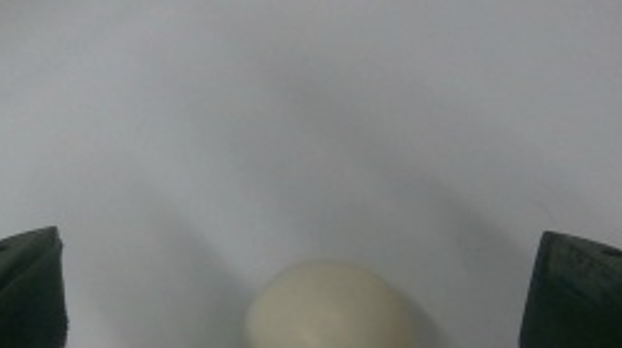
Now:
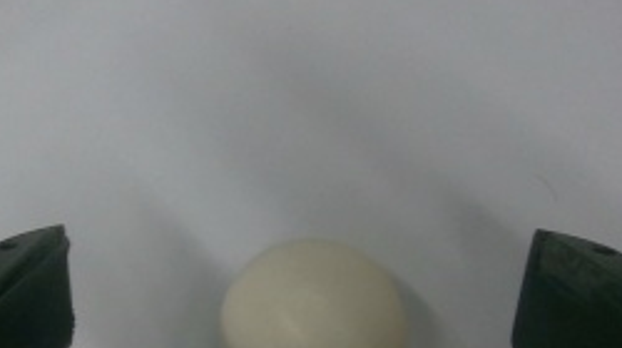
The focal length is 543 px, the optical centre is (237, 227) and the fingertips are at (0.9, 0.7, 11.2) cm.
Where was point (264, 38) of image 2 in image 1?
[276, 62]
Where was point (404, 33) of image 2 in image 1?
[408, 58]
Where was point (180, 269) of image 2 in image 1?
[203, 285]
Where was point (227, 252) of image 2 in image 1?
[248, 270]
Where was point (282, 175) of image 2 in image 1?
[297, 197]
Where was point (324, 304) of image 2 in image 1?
[339, 318]
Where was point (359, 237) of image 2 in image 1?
[369, 255]
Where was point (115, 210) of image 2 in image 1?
[140, 227]
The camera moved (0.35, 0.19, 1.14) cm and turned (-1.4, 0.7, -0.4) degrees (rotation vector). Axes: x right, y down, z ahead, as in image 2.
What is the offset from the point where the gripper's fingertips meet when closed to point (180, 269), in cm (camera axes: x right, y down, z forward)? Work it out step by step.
Same point in image 1: (203, 285)
Lens distortion: small
Without the rotation = (203, 285) rotated by (1.4, -0.7, 0.4) degrees = (196, 271)
Shift in x = 196 − 180 = 16 px
Pixels from centre = 196 − 237 = -41 px
Depth = (focal length × move right − pixels from centre × move ahead) ÷ shift = (543 × 0.35 − (-41) × 1.14) ÷ 16 = (190.05 − (-46.74)) ÷ 16 = 236.79 ÷ 16 = 14.8 cm
Right of the camera = (x − centre x) × depth ÷ focal length = (180 − 237) × 14.8 ÷ 543 = -1.6 cm
Down from the camera = (y − centre y) × depth ÷ focal length = (269 − 227) × 14.8 ÷ 543 = 1.1 cm
From the fingertips = (right, down, depth) − fingertips = (-1.6, 1.1, 14.8) − (0.9, 0.7, 11.2) = (-2.5, 0.4, 3.6) cm
Between the fingers? no
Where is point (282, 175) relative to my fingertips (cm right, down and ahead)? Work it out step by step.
Same point in image 1: (297, 197)
Lens distortion: small
Without the rotation = (297, 197) rotated by (1.4, -0.7, 0.4) degrees = (291, 184)
Shift in x = 291 − 282 = 9 px, too small to triangulate
Estimated depth ≈ 15.5 cm
Right of the camera = (x − centre x) × depth ÷ focal length = (282 − 237) × 15.5 ÷ 543 = 1.3 cm
Down from the camera = (y − centre y) × depth ÷ focal length = (175 − 227) × 15.5 ÷ 543 = -1.5 cm
From the fingertips = (right, down, depth) − fingertips = (1.3, -1.5, 15.5) − (0.9, 0.7, 11.2) = (0.4, -2.2, 4.3) cm
Between the fingers? no
